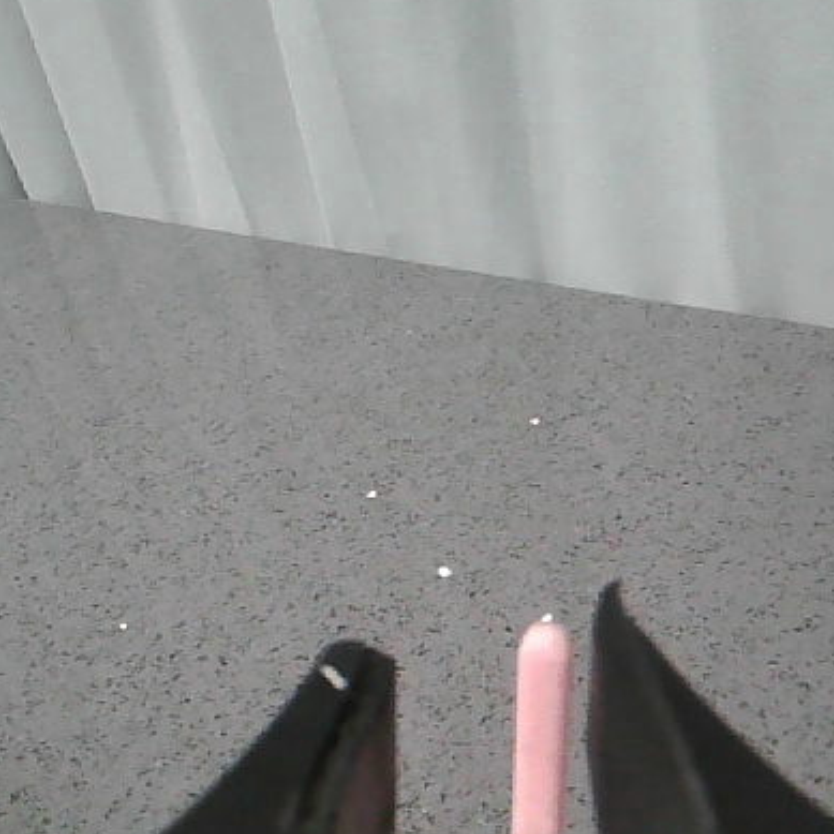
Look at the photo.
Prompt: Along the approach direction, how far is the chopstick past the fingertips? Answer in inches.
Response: 0.6 in

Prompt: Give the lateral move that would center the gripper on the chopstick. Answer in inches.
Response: 0.3 in right

